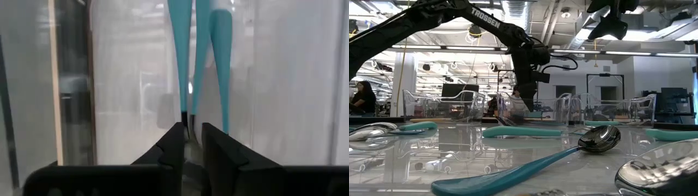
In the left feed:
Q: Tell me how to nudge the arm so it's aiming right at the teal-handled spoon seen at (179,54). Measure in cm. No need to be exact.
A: 1 centimetre to the left, 4 centimetres up
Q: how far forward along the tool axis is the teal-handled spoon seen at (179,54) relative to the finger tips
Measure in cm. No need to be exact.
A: 3 centimetres
